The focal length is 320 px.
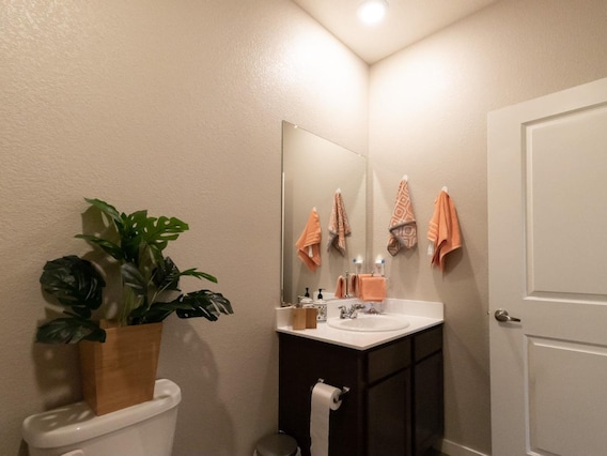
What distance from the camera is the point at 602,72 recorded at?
5.14 ft

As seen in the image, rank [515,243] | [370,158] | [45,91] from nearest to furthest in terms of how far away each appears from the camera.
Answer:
[45,91] → [515,243] → [370,158]

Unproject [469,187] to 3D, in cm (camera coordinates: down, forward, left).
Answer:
(-25, 197, -103)

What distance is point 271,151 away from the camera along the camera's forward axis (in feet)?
5.79

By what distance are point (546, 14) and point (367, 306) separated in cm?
199

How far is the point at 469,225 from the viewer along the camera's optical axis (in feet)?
6.41

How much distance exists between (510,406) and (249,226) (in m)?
1.60

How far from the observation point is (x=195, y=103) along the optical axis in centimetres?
146

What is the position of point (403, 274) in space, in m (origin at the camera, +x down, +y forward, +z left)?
(0.32, 2.22, -0.70)

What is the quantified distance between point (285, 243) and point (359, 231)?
75 cm

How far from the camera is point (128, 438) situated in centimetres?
99

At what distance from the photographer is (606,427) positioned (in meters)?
1.37

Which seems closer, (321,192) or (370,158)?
(321,192)

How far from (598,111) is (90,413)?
2.32 m

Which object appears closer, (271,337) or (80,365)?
(80,365)

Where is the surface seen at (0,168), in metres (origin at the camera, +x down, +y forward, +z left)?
(-0.18, 0.98, 0.92)

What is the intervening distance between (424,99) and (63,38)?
2009mm

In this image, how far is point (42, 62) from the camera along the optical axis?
3.46ft

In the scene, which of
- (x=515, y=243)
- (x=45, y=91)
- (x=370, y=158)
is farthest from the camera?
(x=370, y=158)

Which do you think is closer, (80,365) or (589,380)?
(80,365)

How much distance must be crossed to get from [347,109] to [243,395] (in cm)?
192

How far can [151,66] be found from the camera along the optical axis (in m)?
1.32

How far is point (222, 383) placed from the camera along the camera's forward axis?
4.87 ft
